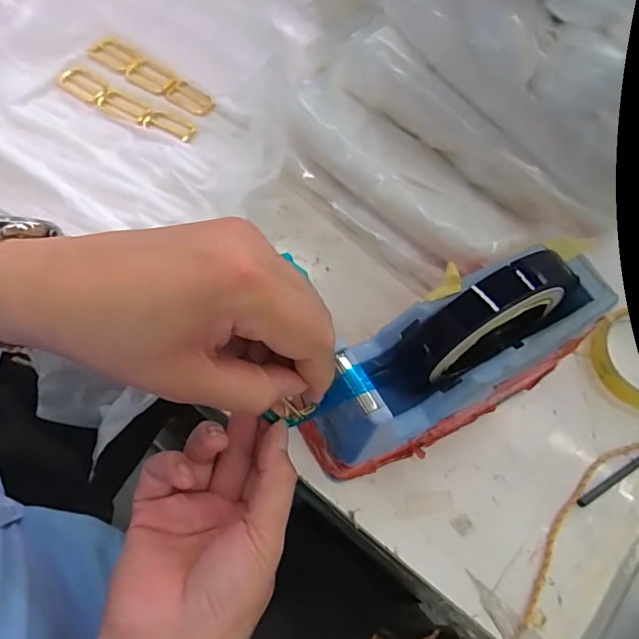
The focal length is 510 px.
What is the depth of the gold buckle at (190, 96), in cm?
47.4
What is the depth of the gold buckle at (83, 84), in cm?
47.1
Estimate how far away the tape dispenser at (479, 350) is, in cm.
32.7
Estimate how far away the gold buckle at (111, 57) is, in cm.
48.9
